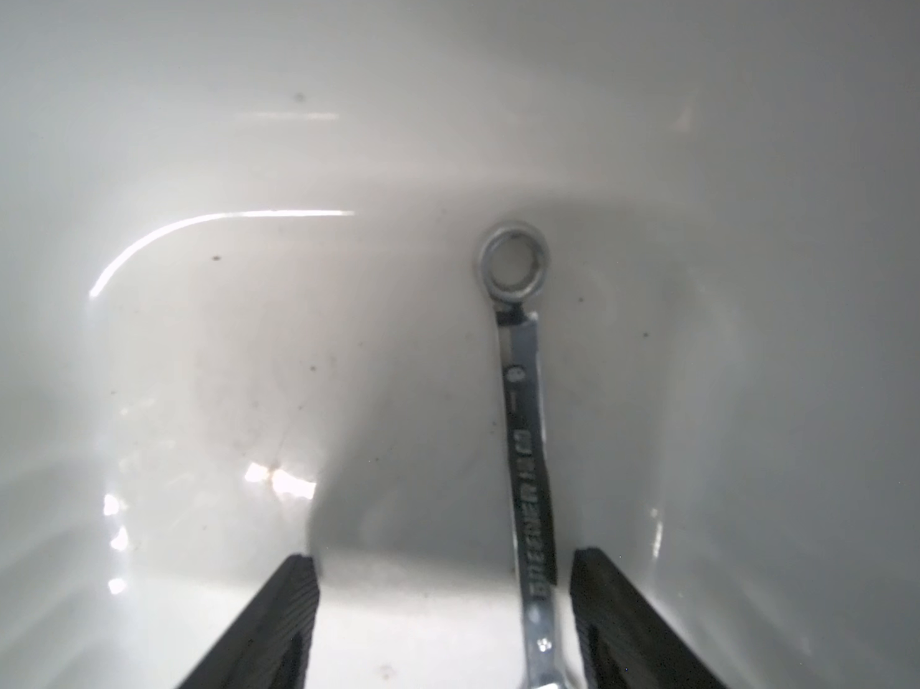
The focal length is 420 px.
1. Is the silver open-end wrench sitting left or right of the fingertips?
Right.
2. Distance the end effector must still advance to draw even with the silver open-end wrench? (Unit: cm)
About 1.8 centimeters.
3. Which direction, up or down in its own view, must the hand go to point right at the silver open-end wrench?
Up.
